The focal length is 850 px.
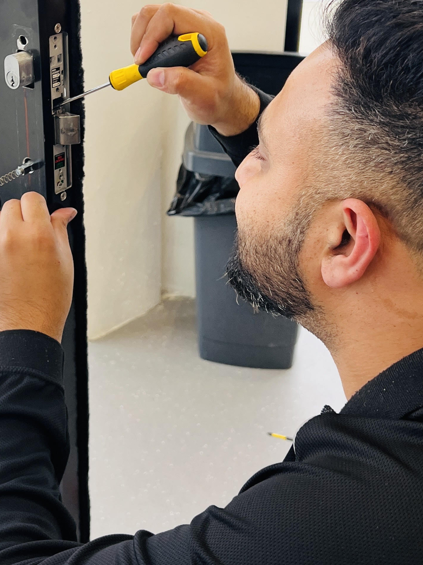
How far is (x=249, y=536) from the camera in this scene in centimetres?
70

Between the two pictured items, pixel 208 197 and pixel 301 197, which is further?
pixel 208 197

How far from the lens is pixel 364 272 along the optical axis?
0.78 metres

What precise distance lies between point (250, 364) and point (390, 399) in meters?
1.85

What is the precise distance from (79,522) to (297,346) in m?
1.51

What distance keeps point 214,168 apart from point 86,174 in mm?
356

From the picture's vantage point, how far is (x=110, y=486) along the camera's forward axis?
2.12 m

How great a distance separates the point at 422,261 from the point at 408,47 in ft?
0.61

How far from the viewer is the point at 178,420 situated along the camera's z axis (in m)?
2.35

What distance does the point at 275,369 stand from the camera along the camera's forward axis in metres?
2.61

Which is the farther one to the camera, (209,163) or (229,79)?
(209,163)

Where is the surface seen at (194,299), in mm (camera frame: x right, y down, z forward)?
(-59, 55, 2899)

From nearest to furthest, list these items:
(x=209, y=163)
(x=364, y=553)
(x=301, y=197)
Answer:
(x=364, y=553), (x=301, y=197), (x=209, y=163)

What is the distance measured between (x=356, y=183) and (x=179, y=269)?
82.6 inches

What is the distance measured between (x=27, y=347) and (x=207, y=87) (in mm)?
469

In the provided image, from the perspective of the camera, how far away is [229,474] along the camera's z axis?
2184 mm

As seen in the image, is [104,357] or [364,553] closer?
[364,553]

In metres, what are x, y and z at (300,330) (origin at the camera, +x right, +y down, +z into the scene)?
(0.27, 0.14, 2.69)

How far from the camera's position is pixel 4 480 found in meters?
0.80

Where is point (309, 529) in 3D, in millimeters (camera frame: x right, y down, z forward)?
(73, 185, 685)

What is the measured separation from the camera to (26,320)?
2.88 ft

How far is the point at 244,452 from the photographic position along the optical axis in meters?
2.25

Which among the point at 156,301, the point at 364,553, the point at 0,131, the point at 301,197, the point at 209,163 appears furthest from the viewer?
the point at 156,301
